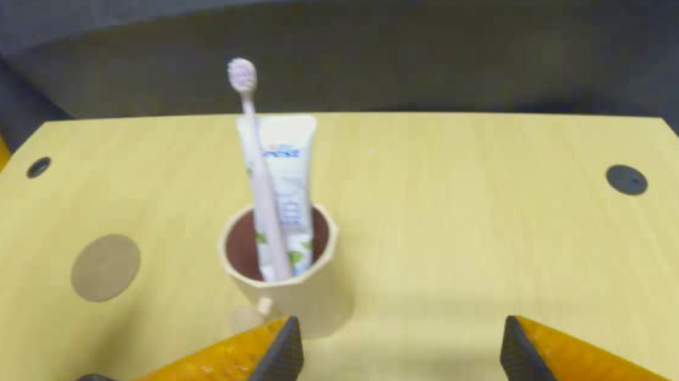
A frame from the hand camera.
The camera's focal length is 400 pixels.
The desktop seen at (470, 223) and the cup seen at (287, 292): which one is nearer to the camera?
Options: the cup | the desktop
the cup
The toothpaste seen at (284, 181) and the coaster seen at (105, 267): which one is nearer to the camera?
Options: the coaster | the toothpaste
the toothpaste
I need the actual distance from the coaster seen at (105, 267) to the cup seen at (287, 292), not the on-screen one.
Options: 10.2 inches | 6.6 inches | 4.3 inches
10.2 inches
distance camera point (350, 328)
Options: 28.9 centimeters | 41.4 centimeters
28.9 centimeters
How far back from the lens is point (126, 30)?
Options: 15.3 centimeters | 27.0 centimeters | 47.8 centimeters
47.8 centimeters
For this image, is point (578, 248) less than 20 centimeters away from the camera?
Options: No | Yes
No
